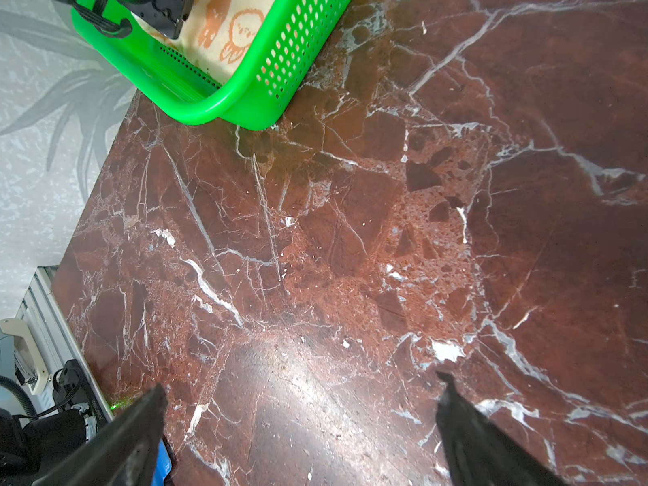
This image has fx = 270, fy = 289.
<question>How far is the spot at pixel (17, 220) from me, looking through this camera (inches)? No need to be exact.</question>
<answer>17 in</answer>
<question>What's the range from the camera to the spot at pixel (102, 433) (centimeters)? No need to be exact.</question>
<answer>7 cm</answer>
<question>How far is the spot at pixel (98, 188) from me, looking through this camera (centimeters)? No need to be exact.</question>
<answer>43 cm</answer>
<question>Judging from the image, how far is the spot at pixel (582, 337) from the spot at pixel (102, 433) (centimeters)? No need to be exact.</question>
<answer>25 cm</answer>
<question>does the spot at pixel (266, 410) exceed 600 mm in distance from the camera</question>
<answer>no</answer>
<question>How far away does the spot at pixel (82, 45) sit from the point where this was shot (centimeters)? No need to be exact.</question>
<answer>39 cm</answer>
